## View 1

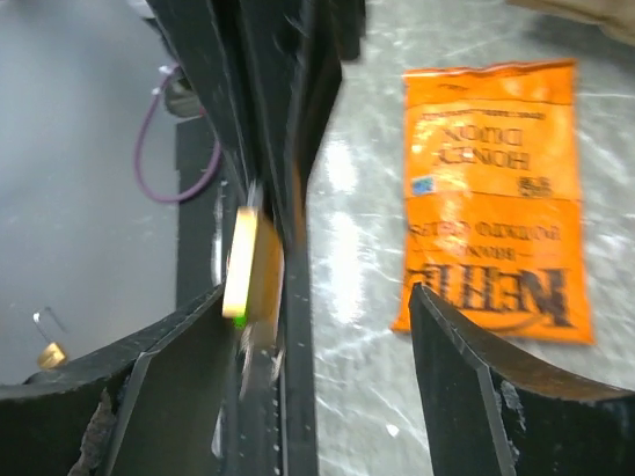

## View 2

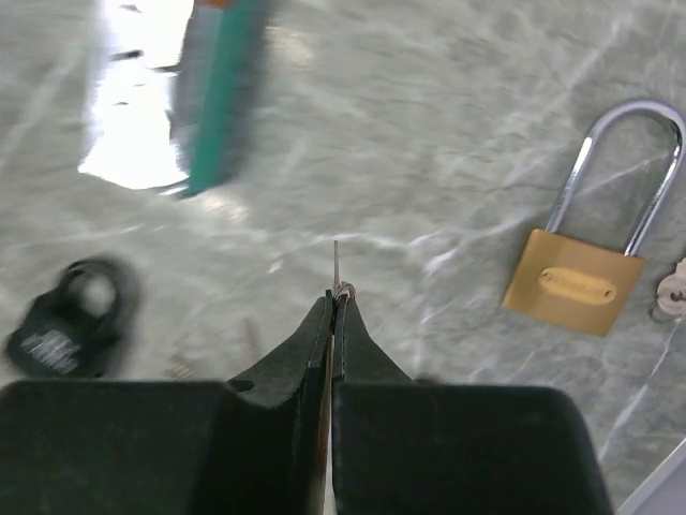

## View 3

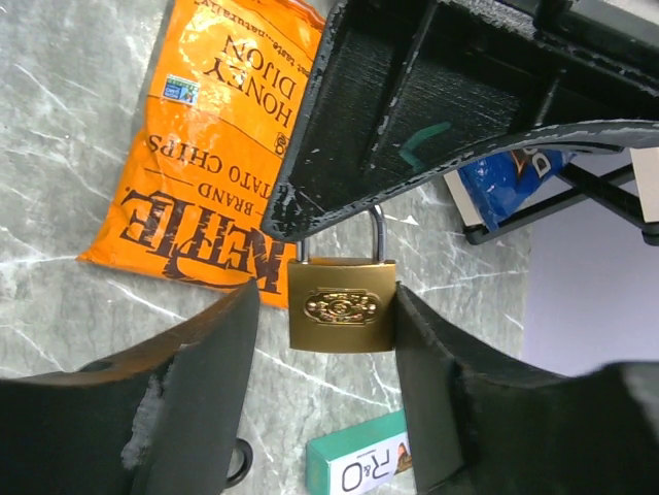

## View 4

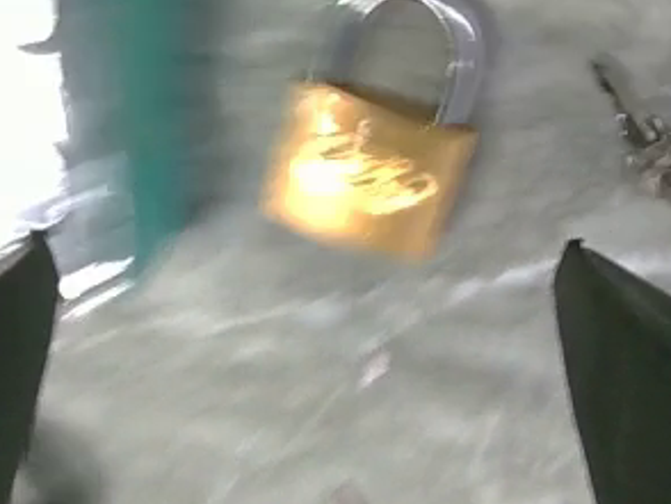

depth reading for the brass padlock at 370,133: 18 cm.
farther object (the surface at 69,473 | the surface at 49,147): The surface at 69,473.
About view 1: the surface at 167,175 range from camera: 57 cm.
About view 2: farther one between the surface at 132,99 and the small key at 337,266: The small key at 337,266.
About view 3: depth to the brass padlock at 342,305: 13 cm.
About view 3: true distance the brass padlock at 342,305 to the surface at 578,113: 9 cm.
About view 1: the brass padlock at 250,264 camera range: 13 cm.
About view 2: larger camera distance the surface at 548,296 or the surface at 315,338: The surface at 548,296.
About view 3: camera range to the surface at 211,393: 10 cm.
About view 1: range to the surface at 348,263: 47 cm.
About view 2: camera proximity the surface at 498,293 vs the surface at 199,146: The surface at 199,146.
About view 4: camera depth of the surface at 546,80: 18 cm.
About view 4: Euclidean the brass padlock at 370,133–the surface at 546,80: 4 cm.
